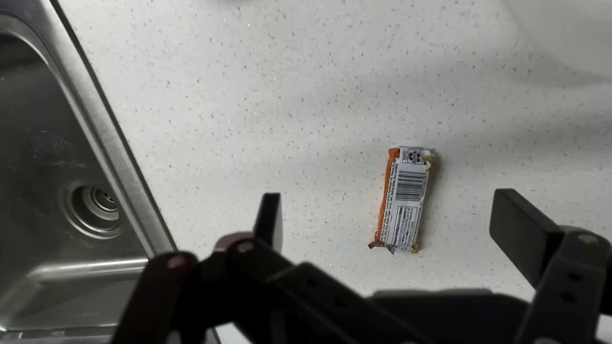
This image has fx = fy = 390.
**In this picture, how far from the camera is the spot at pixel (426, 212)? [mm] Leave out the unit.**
409

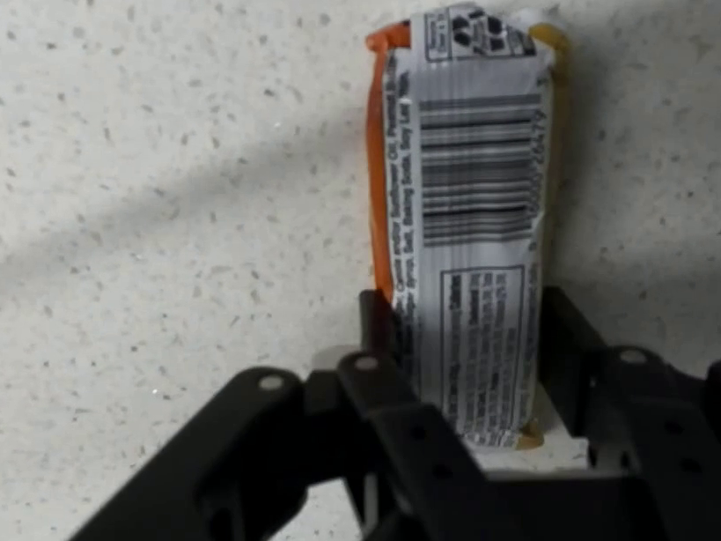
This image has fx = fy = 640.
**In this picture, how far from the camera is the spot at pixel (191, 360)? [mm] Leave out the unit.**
195

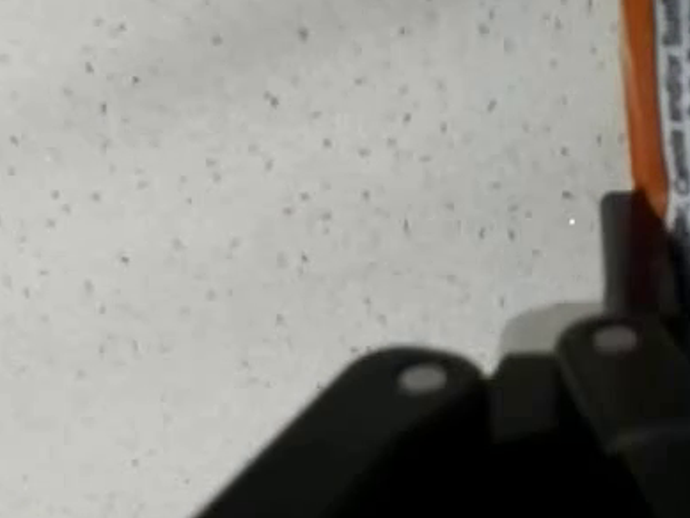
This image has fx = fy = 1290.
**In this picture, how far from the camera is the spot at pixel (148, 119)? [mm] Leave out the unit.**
347

